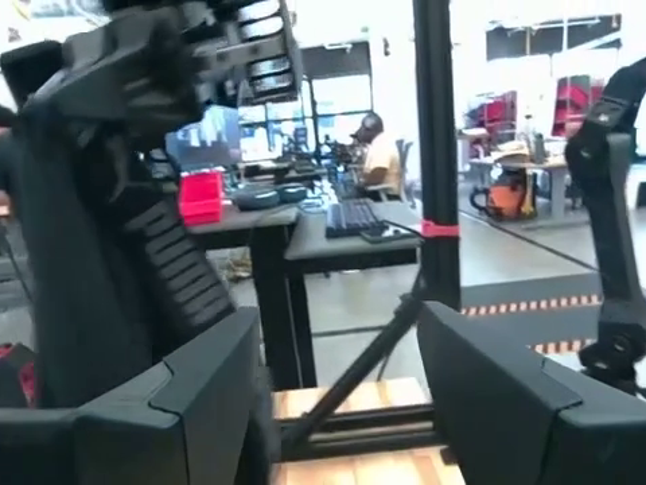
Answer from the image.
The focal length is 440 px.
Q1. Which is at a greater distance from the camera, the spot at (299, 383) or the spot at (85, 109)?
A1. spot at (299, 383)

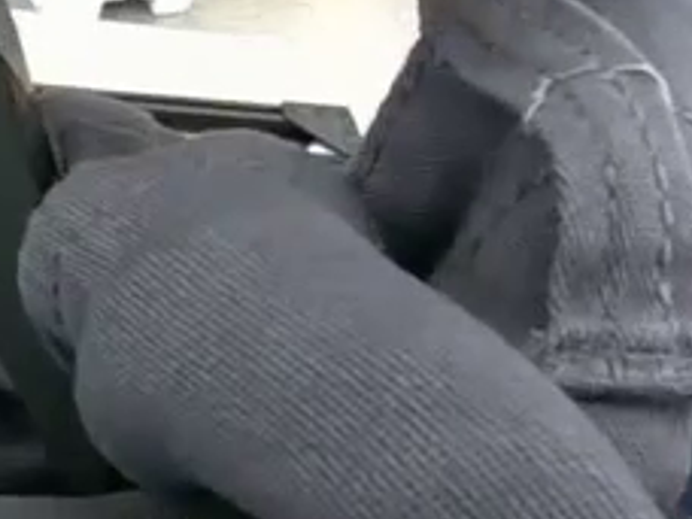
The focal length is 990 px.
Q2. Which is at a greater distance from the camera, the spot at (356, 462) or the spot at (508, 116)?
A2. spot at (508, 116)

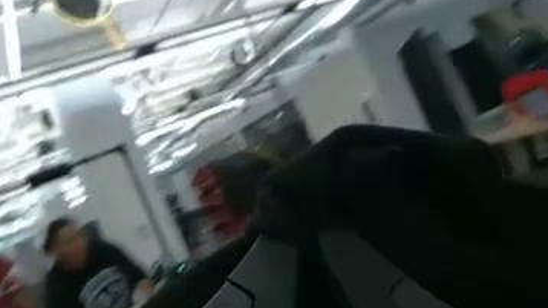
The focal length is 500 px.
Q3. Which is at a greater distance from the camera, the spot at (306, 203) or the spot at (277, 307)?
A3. spot at (306, 203)

